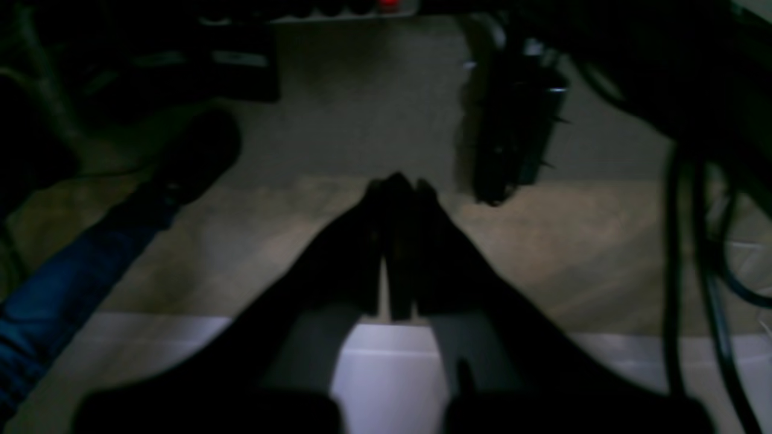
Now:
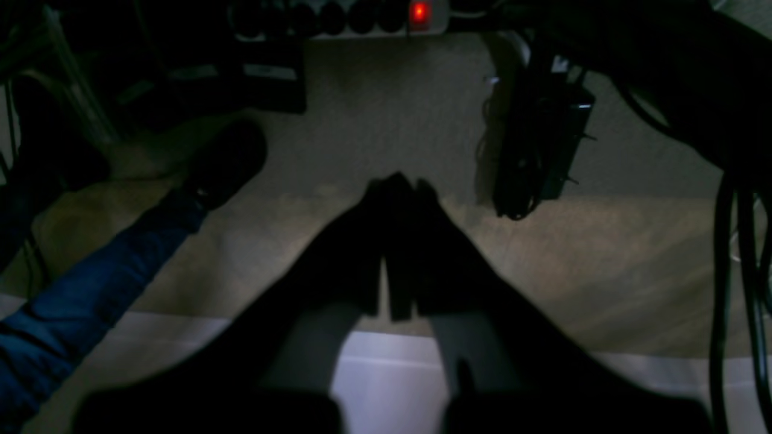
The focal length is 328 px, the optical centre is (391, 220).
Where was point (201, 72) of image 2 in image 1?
[166, 59]
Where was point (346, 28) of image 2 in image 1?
[314, 10]
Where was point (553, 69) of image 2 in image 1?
[527, 51]
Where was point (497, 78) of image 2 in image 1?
[473, 63]
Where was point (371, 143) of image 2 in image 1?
[348, 131]
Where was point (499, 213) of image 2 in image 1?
[478, 200]
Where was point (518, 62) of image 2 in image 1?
[493, 45]
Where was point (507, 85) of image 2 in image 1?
[483, 70]
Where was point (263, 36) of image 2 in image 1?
[228, 20]
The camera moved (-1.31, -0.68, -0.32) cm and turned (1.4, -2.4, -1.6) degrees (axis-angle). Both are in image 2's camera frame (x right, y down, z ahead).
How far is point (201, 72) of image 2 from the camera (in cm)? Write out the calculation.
In image 1: (166, 59)
Lens distortion: small
With the camera's turn undone = (166, 59) rotated by (-1.4, 2.4, 1.6) degrees = (192, 67)
Parallax in x = 192 - 201 = -9 px, too small to triangulate
Depth by eye ≈ 55.2 cm
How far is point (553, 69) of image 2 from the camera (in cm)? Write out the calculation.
In image 1: (527, 51)
Lens distortion: small
With the camera's turn undone = (527, 51) rotated by (-1.4, 2.4, 1.6) degrees = (546, 62)
Parallax in x = 546 - 553 = -7 px, too small to triangulate
Depth by eye ≈ 50.4 cm
